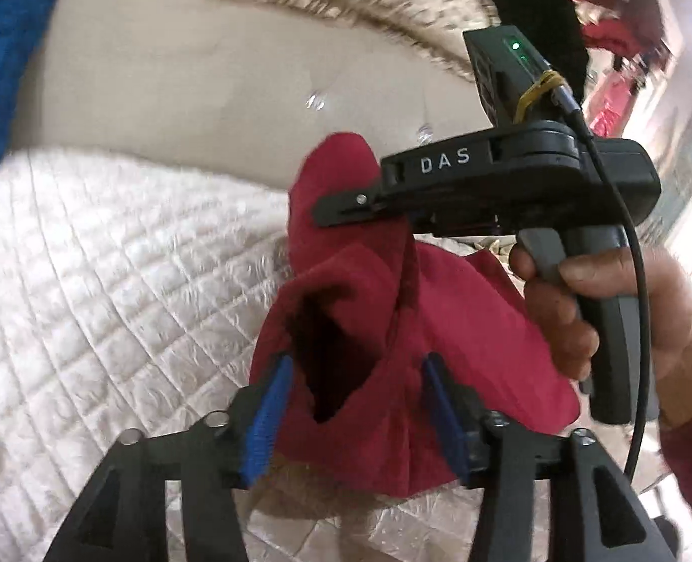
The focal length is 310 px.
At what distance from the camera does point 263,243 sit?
0.291 meters

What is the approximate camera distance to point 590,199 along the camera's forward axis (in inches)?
2.90

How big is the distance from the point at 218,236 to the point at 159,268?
7.0 cm

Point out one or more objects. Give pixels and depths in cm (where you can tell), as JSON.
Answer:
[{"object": "white quilted seat cushion", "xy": [106, 269], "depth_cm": 18.8}, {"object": "small dark red garment", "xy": [408, 344]}]

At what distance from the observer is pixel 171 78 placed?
0.852ft

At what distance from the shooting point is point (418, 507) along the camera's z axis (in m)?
0.154

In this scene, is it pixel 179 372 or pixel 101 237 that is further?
pixel 101 237

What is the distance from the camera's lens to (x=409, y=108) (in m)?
0.345

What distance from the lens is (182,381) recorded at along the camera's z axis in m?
0.165

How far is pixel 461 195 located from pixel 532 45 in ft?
0.257

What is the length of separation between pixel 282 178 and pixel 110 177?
0.216 meters

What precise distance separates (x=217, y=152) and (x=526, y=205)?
0.346 meters

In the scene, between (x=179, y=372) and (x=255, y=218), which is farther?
(x=255, y=218)

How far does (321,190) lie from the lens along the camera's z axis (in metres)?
0.156

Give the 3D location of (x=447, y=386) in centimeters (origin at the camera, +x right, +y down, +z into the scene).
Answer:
(3.2, 3.4, 9.1)

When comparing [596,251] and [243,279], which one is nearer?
[596,251]

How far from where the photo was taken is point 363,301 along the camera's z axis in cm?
12.8

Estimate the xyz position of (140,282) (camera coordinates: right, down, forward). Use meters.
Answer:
(-0.155, 0.001, 0.197)
